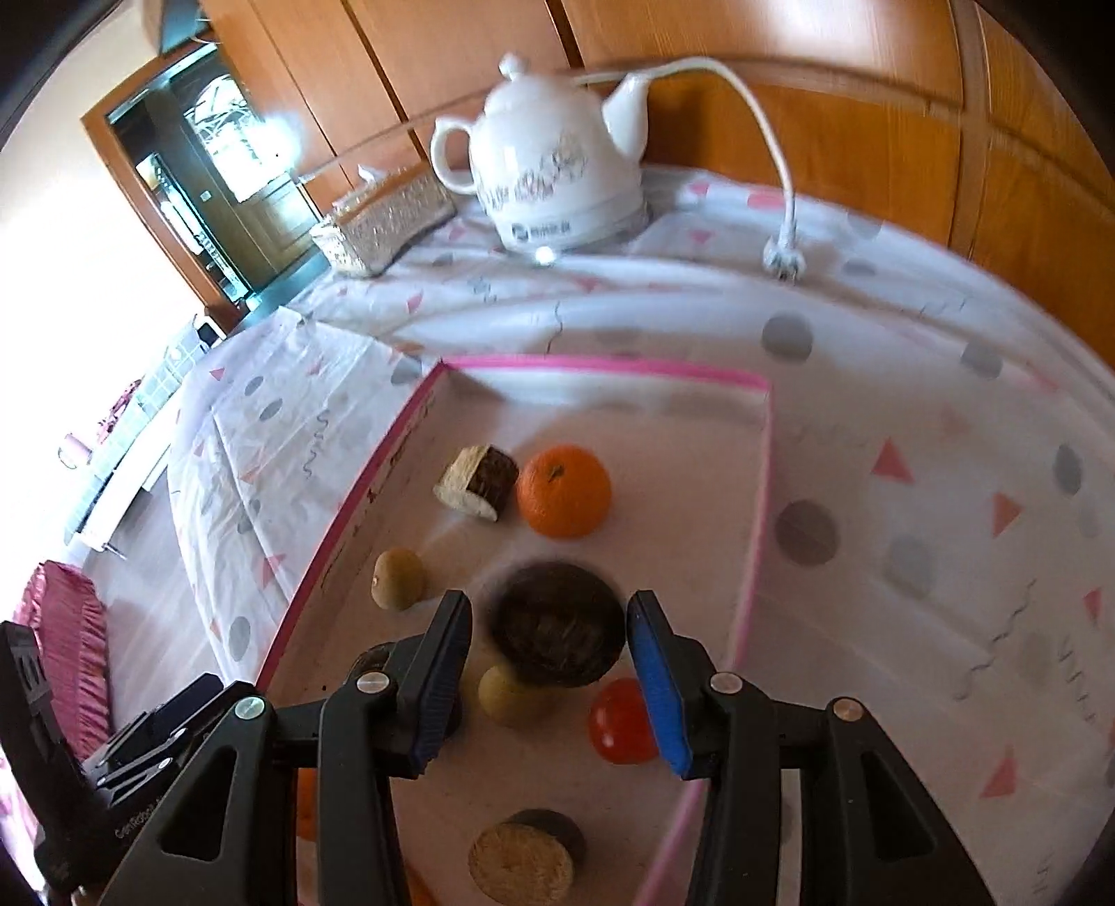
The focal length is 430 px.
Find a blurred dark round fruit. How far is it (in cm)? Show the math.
Location: (558, 624)
Endpoints: (483, 624), (626, 624)
Size in pixels = 626 - 483 = 143 px
True size ~ 3.6 cm
Depth = focal length * true size / size in pixels = 430 * 3.6 / 143 = 10.8 cm
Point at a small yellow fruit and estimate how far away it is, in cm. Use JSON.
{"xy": [506, 694], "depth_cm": 13.7}
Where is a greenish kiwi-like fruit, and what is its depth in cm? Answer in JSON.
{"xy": [398, 579], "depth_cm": 17.9}
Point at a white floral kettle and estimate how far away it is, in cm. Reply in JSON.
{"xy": [551, 175], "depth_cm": 27.5}
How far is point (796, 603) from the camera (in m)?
0.146
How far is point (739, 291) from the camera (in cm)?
21.7
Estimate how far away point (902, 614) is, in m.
0.128
